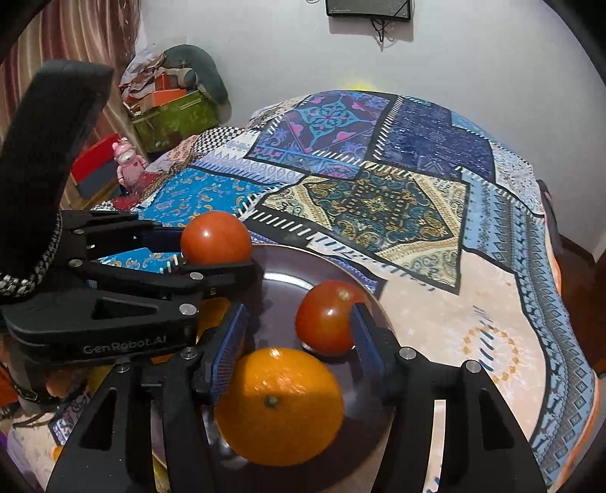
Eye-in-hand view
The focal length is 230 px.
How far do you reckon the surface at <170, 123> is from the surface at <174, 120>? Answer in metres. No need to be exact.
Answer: 0.03 metres
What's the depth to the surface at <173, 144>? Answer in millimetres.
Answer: 942 millimetres
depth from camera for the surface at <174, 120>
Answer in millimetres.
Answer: 1095 millimetres
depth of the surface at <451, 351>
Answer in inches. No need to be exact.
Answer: 5 inches
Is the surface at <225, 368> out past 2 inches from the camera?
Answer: yes
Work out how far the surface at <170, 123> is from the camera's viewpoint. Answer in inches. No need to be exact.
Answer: 43 inches
